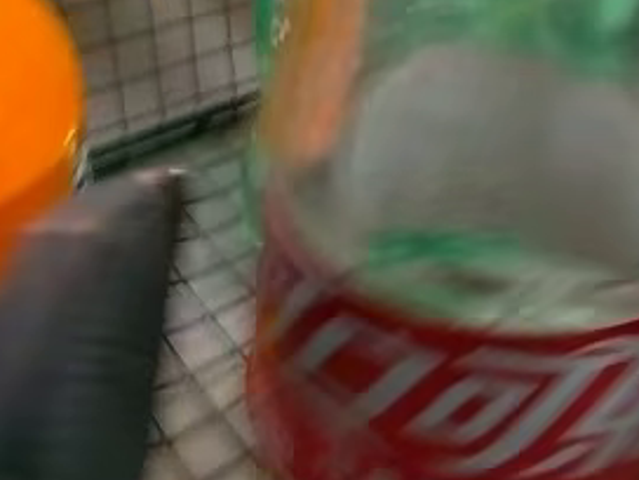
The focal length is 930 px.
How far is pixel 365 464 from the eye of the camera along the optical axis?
97 millimetres

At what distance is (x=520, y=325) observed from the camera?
83 millimetres

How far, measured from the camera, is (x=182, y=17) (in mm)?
336

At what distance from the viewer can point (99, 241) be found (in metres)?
0.087

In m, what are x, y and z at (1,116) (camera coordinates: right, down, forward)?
(-0.048, -0.019, 0.141)

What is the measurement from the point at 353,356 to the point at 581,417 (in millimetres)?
22

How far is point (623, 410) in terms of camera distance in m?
0.088

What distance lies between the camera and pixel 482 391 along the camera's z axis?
0.087 m

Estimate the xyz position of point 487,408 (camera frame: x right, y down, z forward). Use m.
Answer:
(0.016, 0.015, 0.087)

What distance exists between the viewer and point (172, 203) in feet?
0.326

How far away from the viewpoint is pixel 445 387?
0.087 metres

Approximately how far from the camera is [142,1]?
0.342 m

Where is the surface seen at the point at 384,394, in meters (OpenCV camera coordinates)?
(0.006, 0.015, 0.091)
